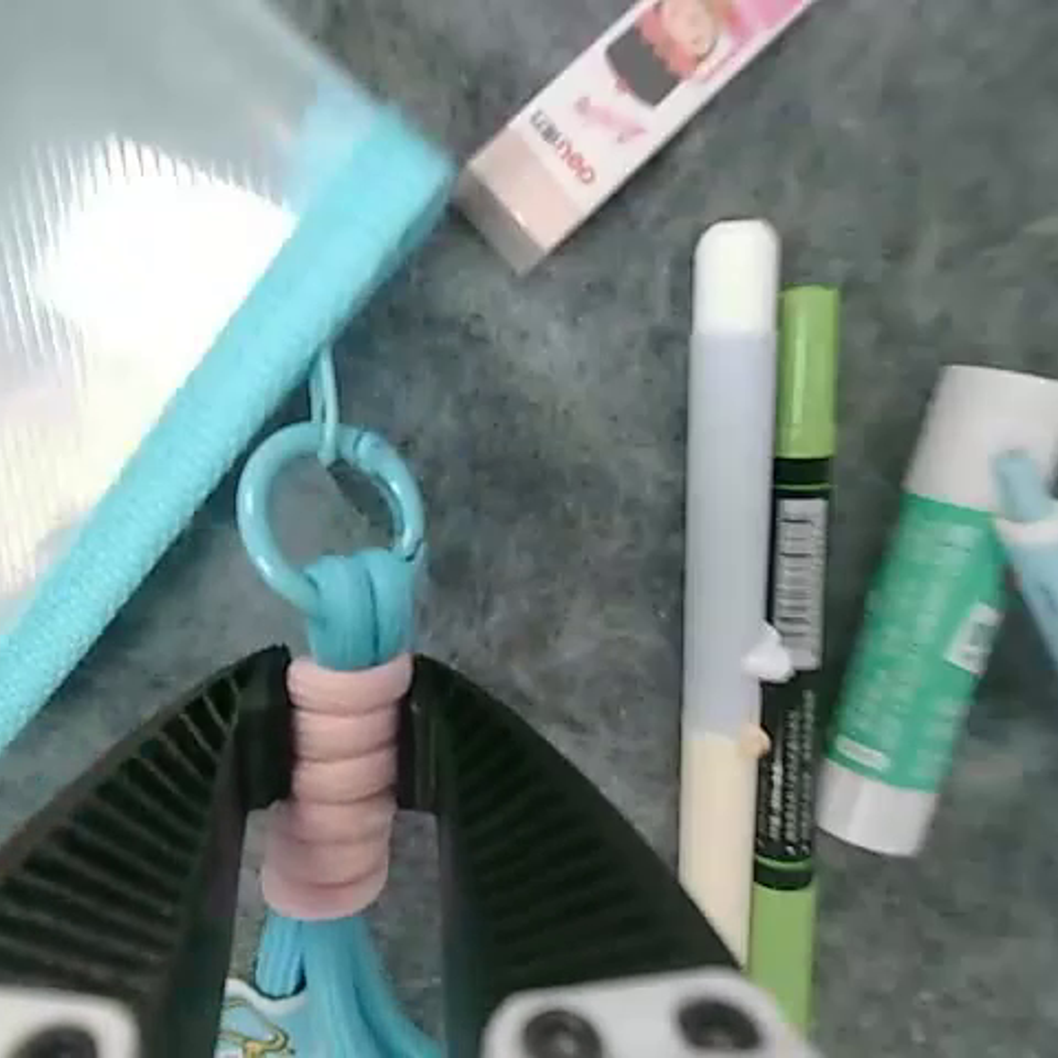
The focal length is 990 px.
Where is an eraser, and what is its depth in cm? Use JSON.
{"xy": [629, 100], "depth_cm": 14.1}
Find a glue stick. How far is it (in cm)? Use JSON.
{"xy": [929, 616], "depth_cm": 16.2}
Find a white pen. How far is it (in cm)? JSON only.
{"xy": [732, 554], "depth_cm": 16.6}
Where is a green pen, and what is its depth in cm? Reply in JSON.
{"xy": [794, 576], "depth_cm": 16.8}
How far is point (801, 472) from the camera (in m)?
0.163
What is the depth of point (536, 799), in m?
0.101
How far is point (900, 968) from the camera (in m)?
0.197
